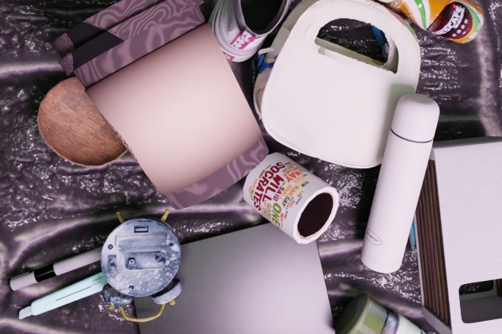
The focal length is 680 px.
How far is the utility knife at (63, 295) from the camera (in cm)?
80.4
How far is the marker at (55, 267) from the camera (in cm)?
80.5
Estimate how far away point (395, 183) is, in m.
0.784
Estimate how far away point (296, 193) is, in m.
0.785
